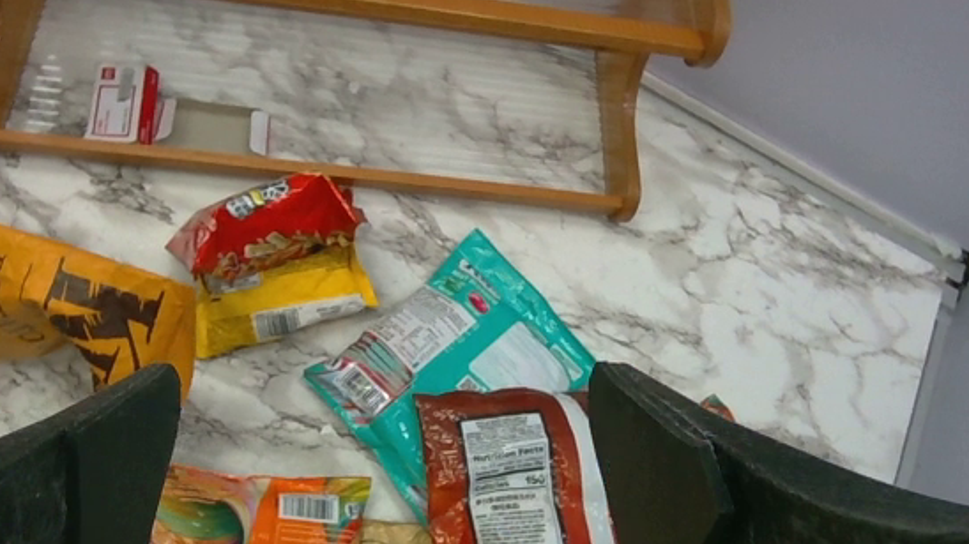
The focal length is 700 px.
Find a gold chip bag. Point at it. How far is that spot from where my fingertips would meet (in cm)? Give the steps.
Where the fingertips would meet: pixel (383, 374), depth ≈ 14.9 cm
Gold chip bag: pixel (319, 287), depth ≈ 46.9 cm
Forward = object depth - fingertip depth = 46.9 - 14.9 = 32.0 cm
Right of the fingertips ≈ -5.8 cm
Down from the fingertips ≈ -2.0 cm
Distance = √(forward² + right² + down²) = √(32.0² + (-5.8)² + (-2.0)²) = 32.6 cm
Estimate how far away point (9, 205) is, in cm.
49.3
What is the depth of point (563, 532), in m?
0.41
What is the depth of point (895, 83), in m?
0.53
